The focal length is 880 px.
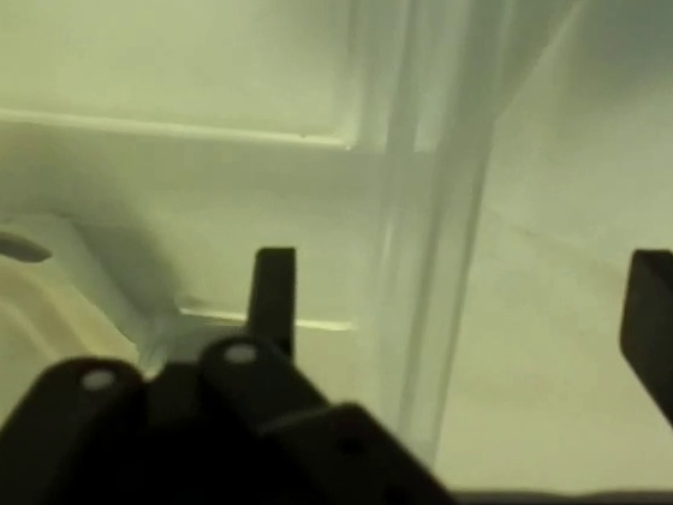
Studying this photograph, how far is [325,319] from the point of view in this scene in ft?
0.995

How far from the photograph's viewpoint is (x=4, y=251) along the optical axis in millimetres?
248

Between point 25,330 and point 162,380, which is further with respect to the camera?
point 25,330

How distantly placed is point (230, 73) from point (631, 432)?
7.42 inches

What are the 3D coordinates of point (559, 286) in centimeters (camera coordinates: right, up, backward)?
(7.0, -1.0, -28.3)

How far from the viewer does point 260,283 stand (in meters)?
0.145

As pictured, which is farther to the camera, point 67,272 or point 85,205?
point 85,205

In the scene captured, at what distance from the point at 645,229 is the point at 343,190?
9.0cm

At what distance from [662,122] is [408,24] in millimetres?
75

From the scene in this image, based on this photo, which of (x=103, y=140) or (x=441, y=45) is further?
(x=103, y=140)

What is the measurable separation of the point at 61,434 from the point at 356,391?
225 mm

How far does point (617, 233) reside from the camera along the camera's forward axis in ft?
0.879

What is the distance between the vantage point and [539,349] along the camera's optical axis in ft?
0.987

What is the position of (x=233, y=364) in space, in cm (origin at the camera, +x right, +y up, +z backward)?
(-1.4, -1.5, -11.9)

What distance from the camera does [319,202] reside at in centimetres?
27.4

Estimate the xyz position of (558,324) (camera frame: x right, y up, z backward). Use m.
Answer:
(0.072, -0.023, -0.292)

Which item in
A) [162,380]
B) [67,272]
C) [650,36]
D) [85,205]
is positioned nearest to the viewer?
[162,380]

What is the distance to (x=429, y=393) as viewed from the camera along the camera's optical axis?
0.320 m

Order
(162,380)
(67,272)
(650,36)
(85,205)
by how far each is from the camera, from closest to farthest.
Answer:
1. (162,380)
2. (650,36)
3. (67,272)
4. (85,205)

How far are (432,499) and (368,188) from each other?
186mm

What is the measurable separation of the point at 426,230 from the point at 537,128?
48mm

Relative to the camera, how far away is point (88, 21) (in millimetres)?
246

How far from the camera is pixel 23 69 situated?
0.258 meters
